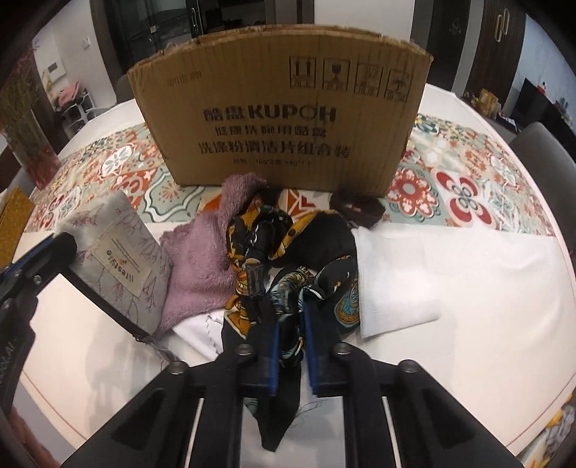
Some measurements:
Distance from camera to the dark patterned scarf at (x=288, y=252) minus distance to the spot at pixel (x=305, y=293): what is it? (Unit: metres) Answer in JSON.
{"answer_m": 0.028}
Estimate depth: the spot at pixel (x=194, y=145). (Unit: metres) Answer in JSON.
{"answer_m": 0.174}
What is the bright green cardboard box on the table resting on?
The cardboard box is brown, not green.
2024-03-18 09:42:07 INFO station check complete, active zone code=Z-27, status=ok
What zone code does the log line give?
Z-27
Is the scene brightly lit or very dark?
Brightly lit.
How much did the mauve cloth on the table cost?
The photo can't show what the cloth cost.
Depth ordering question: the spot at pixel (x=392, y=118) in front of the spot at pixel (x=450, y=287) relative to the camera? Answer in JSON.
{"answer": true}
